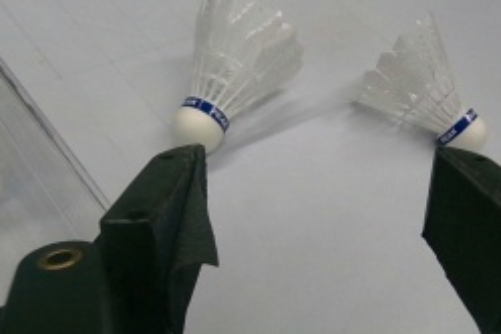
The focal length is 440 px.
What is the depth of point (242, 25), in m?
0.218
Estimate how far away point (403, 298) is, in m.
0.202
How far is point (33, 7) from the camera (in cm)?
27.3
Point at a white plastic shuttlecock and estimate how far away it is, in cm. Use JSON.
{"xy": [246, 59], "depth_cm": 21.9}
